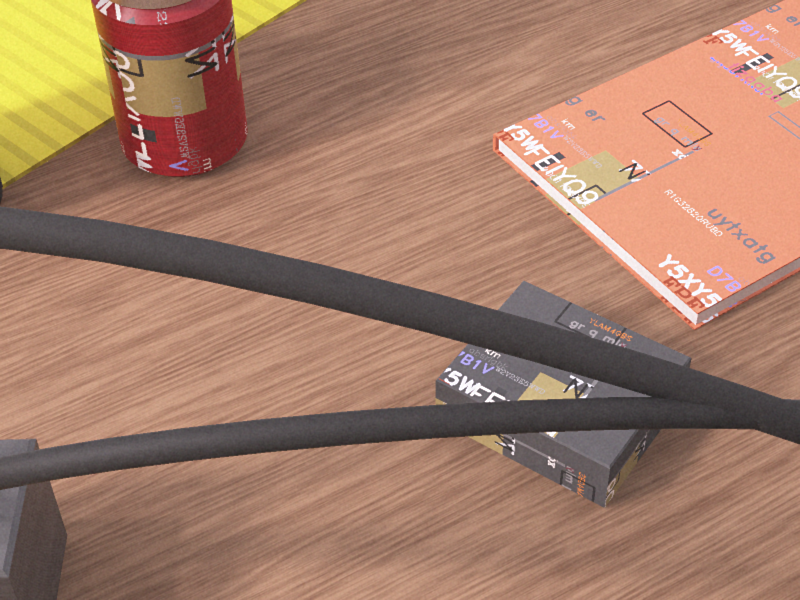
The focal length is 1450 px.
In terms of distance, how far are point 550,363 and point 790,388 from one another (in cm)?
25.0

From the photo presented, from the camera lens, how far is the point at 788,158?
0.732 m

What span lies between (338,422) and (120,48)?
331mm

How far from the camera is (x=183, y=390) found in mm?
648

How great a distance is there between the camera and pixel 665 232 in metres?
0.696

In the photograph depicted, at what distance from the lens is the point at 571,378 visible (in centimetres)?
61.2

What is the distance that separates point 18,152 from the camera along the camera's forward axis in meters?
0.760

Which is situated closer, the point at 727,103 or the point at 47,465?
the point at 47,465

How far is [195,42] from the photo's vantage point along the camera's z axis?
687mm

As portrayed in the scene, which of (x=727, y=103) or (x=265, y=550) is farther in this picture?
(x=727, y=103)

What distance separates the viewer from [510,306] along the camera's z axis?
2.106ft

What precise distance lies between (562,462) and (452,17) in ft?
1.111

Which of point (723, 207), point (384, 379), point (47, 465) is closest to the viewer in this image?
point (47, 465)

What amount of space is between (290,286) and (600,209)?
326 mm

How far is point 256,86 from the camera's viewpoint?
2.624 ft

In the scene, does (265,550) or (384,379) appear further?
(384,379)

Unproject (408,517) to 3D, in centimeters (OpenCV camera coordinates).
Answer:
(0.4, 9.0, 59.8)

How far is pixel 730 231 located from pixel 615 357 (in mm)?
285

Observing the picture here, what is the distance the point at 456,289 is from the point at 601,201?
0.287 feet

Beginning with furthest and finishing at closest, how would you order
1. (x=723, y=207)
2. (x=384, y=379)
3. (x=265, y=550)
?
1. (x=723, y=207)
2. (x=384, y=379)
3. (x=265, y=550)

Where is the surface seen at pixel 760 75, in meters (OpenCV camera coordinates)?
(0.194, -0.121, 0.779)

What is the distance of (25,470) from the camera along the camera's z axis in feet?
1.429

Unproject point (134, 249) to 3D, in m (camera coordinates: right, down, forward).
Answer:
(-0.075, -0.014, 0.407)
